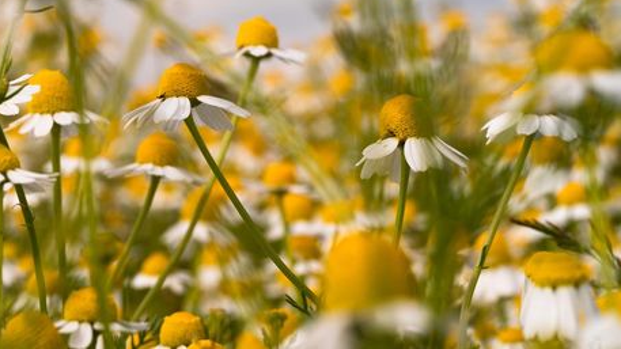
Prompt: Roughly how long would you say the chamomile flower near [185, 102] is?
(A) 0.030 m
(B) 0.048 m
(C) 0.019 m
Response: C

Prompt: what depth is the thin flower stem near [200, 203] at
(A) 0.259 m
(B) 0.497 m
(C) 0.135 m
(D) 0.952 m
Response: A

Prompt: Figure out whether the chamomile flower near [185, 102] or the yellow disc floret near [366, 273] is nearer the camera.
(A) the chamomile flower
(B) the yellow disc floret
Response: B

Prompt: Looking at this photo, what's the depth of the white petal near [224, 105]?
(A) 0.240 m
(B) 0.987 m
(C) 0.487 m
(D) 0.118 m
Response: A

